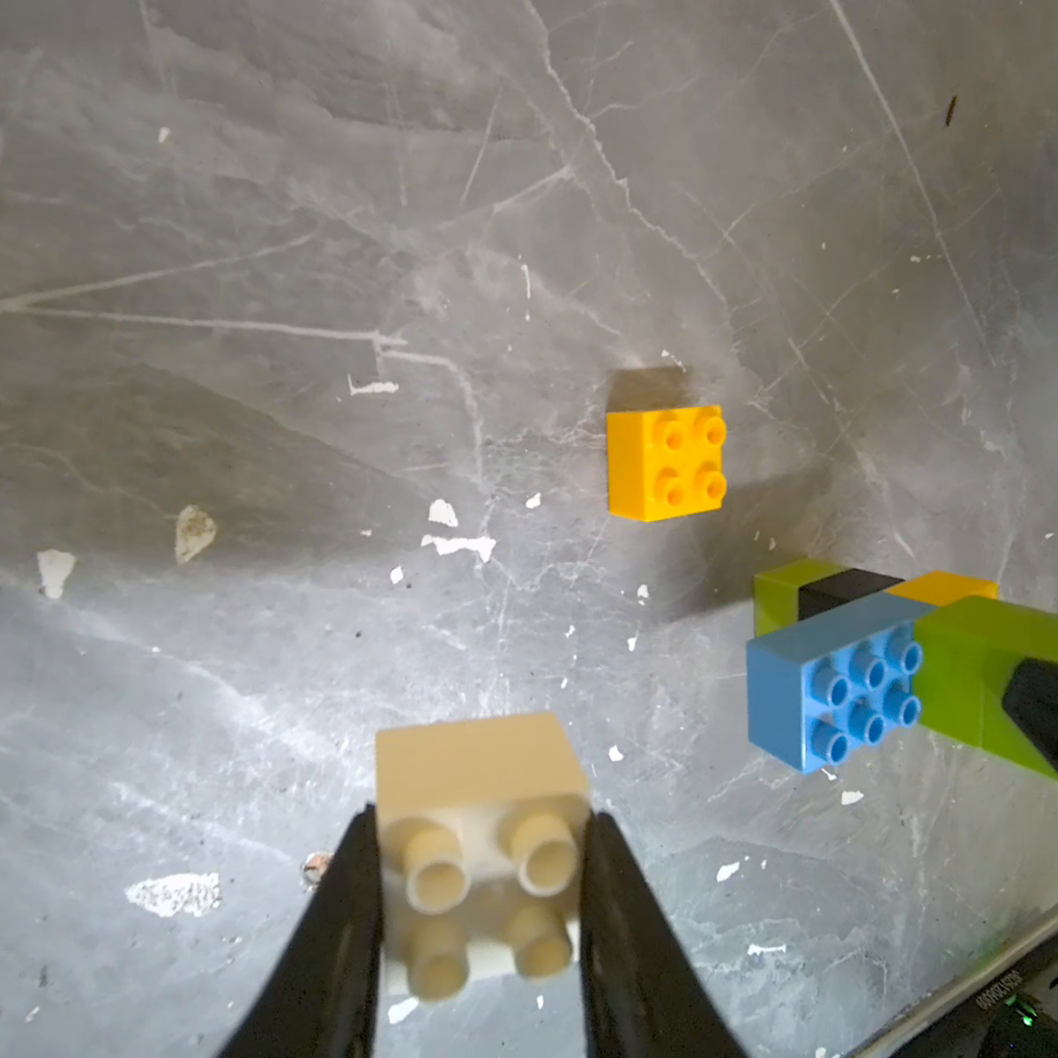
In the frame, the yellow lego brick seen at (662, 446) relative to the long blue brick seen at (832, 696) is on the left.
As the camera sees it, getting the lime green brick seen at (774, 585) to the yellow lego brick seen at (662, 446) takes a move of 6 cm left, 4 cm up and 5 cm back.
The vertical direction in the picture that takes the long blue brick seen at (832, 696) to the yellow lego brick seen at (662, 446) is up.
